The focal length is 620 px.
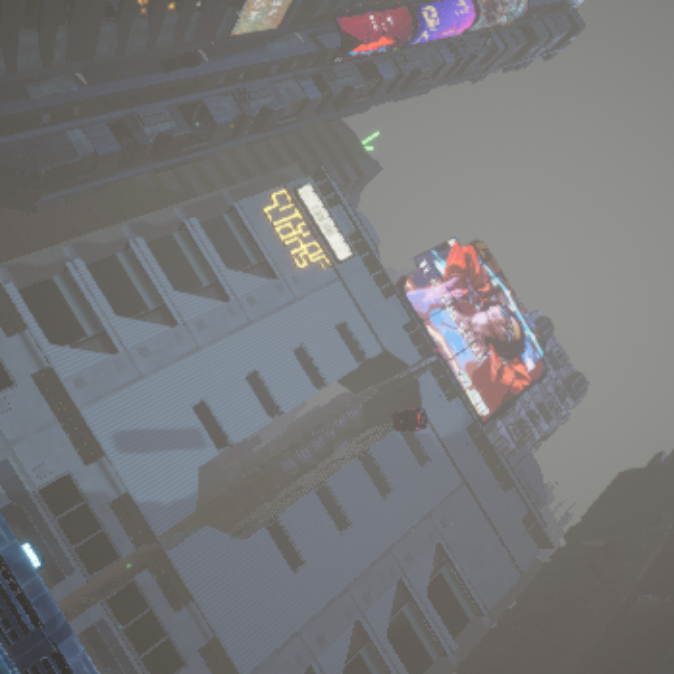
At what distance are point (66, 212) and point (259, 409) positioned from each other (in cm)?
3442

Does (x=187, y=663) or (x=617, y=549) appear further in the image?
(x=617, y=549)

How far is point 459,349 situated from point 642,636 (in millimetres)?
34026

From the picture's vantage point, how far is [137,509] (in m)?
49.0

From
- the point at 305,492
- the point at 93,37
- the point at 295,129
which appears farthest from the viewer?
the point at 295,129

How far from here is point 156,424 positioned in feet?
172

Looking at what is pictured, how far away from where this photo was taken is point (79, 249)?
5739 centimetres

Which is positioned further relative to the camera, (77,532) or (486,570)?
(486,570)

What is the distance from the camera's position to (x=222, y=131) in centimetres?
6183

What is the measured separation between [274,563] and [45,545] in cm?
1863

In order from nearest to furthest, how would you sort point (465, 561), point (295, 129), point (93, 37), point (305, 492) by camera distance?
point (93, 37)
point (305, 492)
point (465, 561)
point (295, 129)

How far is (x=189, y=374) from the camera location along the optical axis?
55223 millimetres

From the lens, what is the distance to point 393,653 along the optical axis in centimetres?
5546

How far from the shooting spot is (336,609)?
5423 cm

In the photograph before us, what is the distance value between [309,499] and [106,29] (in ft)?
140

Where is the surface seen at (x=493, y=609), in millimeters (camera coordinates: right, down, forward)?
(17109, 29970, 65971)

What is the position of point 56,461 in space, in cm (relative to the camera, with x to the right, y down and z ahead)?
(-2192, 984, 4742)

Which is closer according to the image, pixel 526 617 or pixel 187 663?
pixel 187 663

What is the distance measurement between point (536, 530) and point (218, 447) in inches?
1515

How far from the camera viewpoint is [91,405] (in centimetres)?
5024

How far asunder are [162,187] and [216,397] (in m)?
34.1

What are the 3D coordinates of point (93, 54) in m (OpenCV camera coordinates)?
(-19.74, -22.61, 50.97)

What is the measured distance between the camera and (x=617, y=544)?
7324cm
